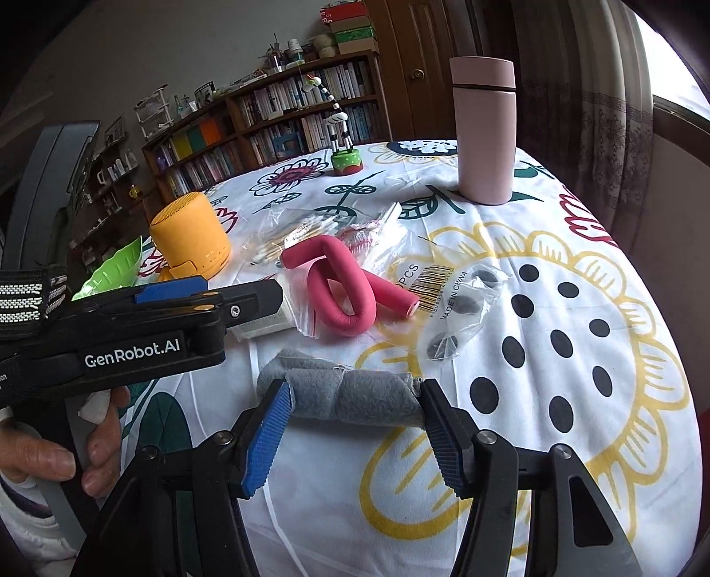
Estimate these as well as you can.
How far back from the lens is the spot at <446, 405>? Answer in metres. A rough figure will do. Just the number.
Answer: 0.09
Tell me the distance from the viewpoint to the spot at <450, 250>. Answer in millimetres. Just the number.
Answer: 205
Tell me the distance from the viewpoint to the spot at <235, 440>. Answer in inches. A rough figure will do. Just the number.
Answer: 3
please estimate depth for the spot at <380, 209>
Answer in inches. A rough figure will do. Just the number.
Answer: 11
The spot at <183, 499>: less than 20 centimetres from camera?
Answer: yes
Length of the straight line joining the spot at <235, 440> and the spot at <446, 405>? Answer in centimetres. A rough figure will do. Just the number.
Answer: 7
